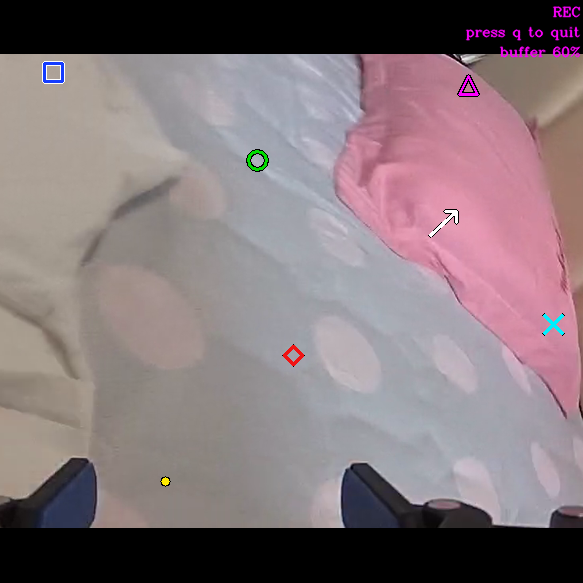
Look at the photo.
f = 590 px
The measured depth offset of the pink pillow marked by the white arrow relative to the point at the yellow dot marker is 437 mm.
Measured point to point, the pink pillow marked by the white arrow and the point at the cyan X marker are 212 mm apart.
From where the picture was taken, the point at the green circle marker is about 559 mm away.
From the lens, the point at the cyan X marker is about 755 mm away.
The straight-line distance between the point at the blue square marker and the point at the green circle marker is 220 mm.
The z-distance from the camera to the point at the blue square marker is 394 mm.
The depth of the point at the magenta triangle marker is 1015 mm.
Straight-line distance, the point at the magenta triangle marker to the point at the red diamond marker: 804 mm.
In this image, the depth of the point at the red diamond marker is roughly 413 mm.
